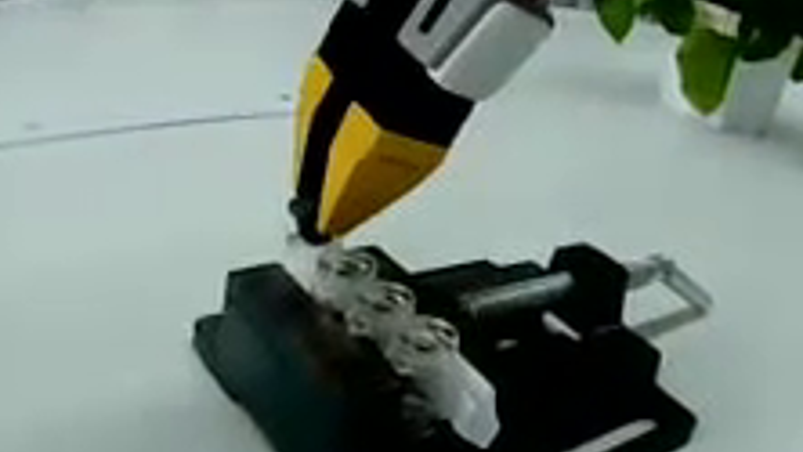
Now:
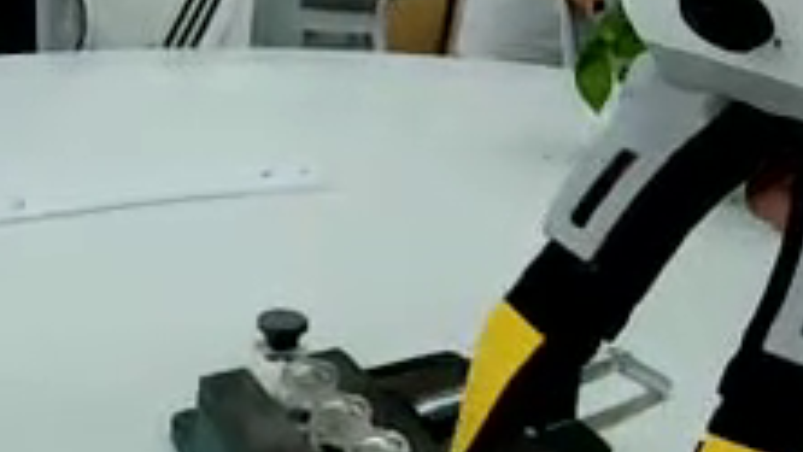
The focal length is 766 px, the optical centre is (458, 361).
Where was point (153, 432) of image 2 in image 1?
[175, 340]
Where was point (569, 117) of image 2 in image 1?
[591, 46]
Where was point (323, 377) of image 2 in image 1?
[361, 269]
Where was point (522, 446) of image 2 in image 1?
[568, 350]
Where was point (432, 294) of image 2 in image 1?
[462, 209]
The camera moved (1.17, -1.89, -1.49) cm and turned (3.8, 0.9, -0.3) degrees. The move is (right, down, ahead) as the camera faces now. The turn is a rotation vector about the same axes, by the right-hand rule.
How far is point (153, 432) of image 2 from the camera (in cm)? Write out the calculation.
In image 1: (175, 340)
Lens distortion: too large to triangulate
Depth: about 30.0 cm
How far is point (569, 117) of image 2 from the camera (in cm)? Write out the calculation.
In image 1: (591, 46)
Lens distortion: too large to triangulate
Depth: about 98.3 cm
